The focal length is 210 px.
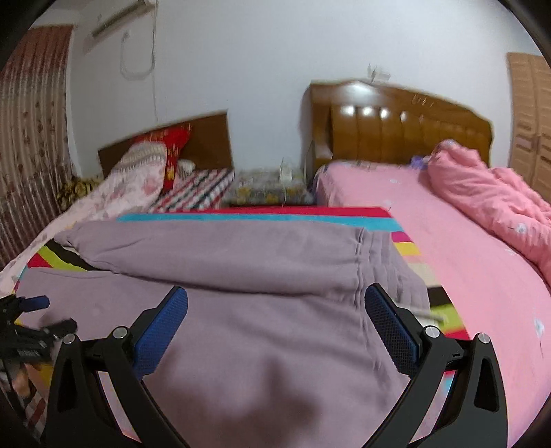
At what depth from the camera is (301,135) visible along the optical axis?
57.23 inches

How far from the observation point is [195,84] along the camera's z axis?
4.161 feet

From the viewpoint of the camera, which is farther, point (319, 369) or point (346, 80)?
point (346, 80)

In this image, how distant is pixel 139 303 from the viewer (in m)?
0.272

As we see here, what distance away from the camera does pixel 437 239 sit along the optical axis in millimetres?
547

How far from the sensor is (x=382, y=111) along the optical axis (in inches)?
46.11

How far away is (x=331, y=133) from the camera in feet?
4.263

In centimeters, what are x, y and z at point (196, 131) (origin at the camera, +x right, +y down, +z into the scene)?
(-62.0, -75.6, 143.2)

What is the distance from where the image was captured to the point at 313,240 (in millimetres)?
402

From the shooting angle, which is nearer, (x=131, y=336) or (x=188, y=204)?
(x=131, y=336)

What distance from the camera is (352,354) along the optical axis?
0.194 m

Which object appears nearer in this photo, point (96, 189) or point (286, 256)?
point (286, 256)

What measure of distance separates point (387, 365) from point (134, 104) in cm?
219.4

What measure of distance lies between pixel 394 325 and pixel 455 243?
2.266 ft

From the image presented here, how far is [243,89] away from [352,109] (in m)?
0.782

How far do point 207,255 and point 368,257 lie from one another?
0.882 ft

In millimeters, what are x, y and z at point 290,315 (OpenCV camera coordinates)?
(17, 109, 257)

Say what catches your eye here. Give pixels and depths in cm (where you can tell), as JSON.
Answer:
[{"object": "dark headboard", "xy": [207, 138], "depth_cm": 146.4}, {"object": "pink sheet", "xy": [465, 269]}]
